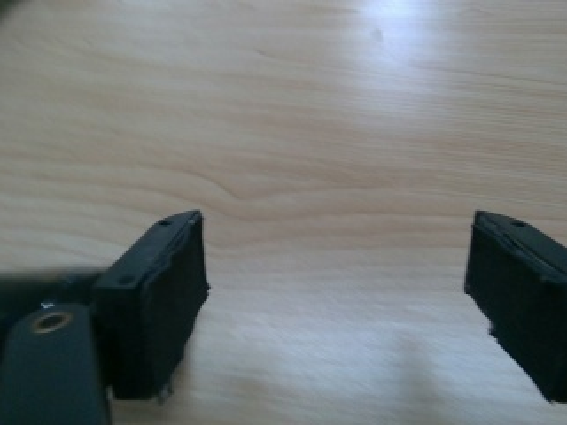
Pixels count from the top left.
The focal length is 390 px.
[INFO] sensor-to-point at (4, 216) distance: 7.0 inches
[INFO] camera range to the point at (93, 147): 7.8 inches
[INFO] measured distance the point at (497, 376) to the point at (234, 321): 3.8 inches
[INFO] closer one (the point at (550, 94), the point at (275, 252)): The point at (275, 252)
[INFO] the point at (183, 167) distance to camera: 7.4 inches
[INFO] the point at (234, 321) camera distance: 5.8 inches
